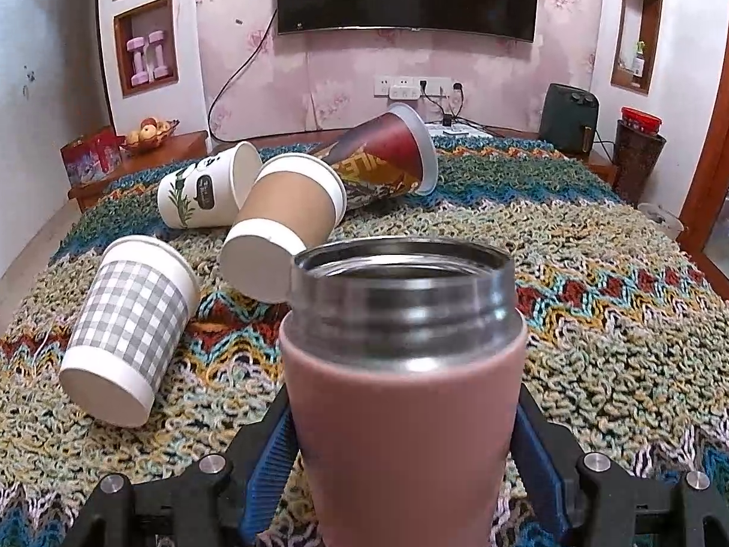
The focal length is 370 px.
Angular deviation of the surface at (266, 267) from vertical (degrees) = 1 deg
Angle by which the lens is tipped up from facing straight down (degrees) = 51 deg
